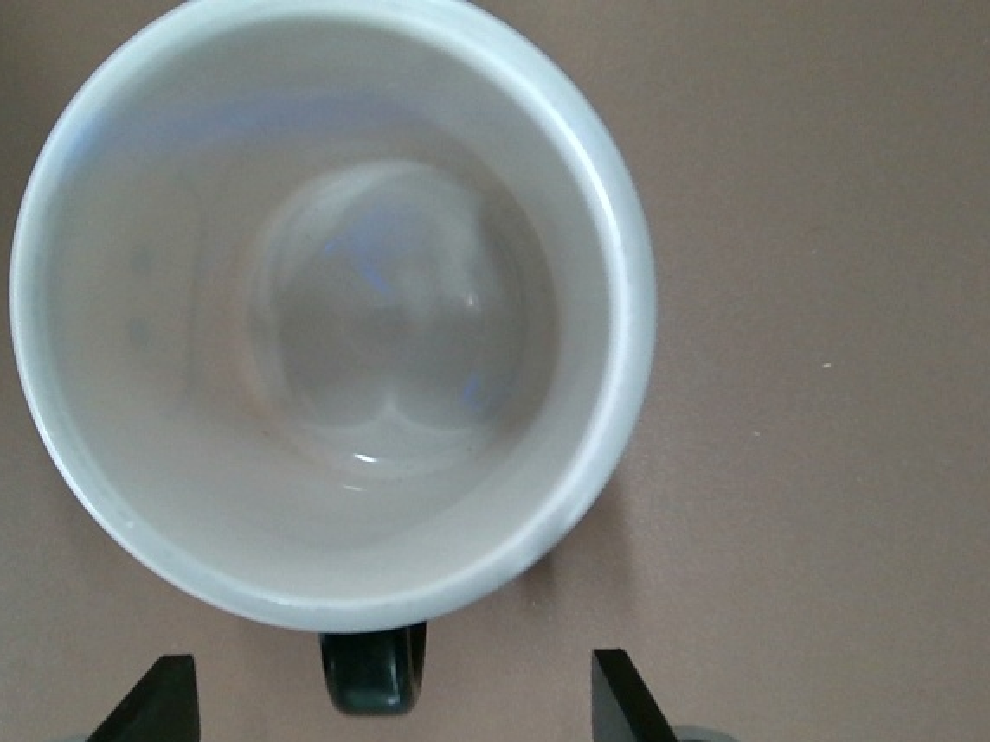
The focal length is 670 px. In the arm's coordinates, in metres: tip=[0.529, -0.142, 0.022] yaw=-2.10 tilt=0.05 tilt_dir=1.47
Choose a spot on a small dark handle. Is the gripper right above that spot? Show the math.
Small dark handle: at (372, 666)
Going straight down, the gripper lands at: (406, 612)
Offset right in the image ≈ 0.001 m
Offset up in the image ≈ 0.019 m (measured in the arm's xy plane; from this camera angle, the point appears below the landing spot)
Image right, in the arm's axes = (cos(yaw), sin(yaw)) = (cos(-2.10), sin(-2.10)) = (-0.505, -0.863)
Image up, in the arm's axes = (-sin(yaw), cos(yaw)) = (0.863, -0.505)
Move = offset right × image right + offset up × image up = 0.001 × (-0.505, -0.863) + 0.019 × (0.863, -0.505) = (0.016, -0.010) m
Goal = tip + move = (0.529, -0.142) + (0.016, -0.010) = (0.545, -0.152) m
Length of the move = √(0.016² + (-0.010)²) = 0.019 m
Lined up (within 0.02 m)? 0.019 < 0.02, so yes
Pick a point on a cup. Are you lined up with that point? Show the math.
Cup: at (334, 293)
Going straight down, the gripper lands at: (406, 612)
Offset right in the image ≈ -0.017 m
Offset up in the image ≈ 0.091 m
Image right, in the arm's axes = (cos(yaw), sin(yaw)) = (cos(-2.10), sin(-2.10)) = (-0.505, -0.863)
Image up, in the arm's axes = (-sin(yaw), cos(yaw)) = (0.863, -0.505)
Move = offset right × image right + offset up × image up = -0.017 × (-0.505, -0.863) + 0.091 × (0.863, -0.505) = (0.087, -0.031) m
Goal = tip + move = (0.529, -0.142) + (0.087, -0.031) = (0.616, -0.173) m
Length of the move = √(0.087² + (-0.031)²) = 0.092 m
Lined up (within 0.02 m)? 0.092 ≥ 0.02, so no
